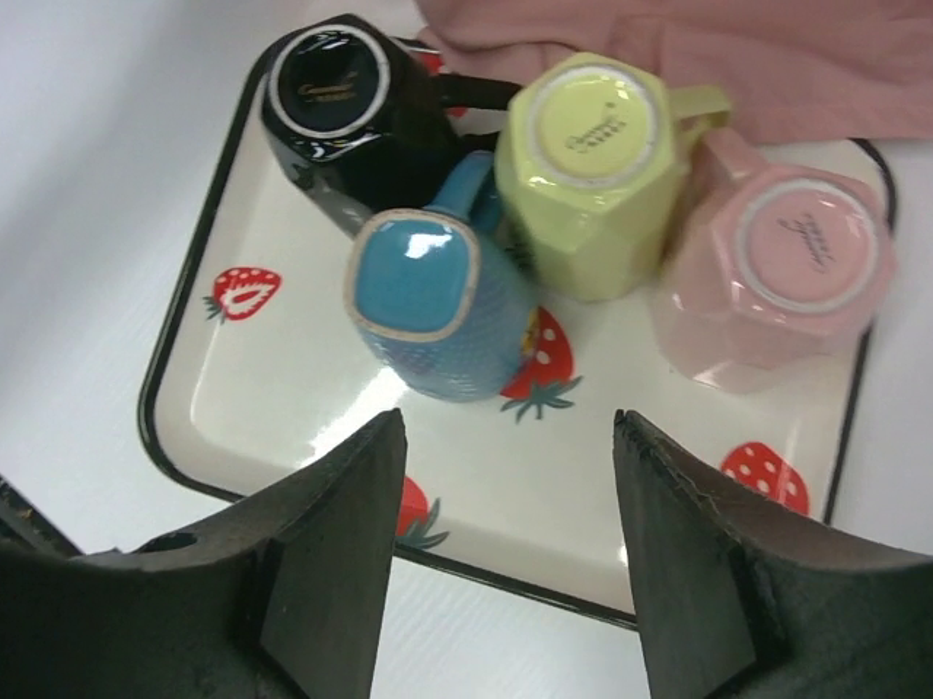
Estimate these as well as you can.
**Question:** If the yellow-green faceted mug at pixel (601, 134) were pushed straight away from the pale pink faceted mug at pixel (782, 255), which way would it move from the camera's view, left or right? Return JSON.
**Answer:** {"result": "left"}

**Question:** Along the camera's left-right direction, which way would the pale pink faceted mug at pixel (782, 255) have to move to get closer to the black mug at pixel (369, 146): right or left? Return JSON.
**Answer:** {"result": "left"}

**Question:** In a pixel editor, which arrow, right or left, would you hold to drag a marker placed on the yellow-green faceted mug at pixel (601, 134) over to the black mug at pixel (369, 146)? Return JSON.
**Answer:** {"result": "left"}

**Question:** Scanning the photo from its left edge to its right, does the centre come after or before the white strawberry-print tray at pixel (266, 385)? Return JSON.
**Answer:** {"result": "after"}

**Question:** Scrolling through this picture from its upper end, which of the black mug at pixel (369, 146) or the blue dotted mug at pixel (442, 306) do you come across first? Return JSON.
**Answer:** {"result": "the black mug"}

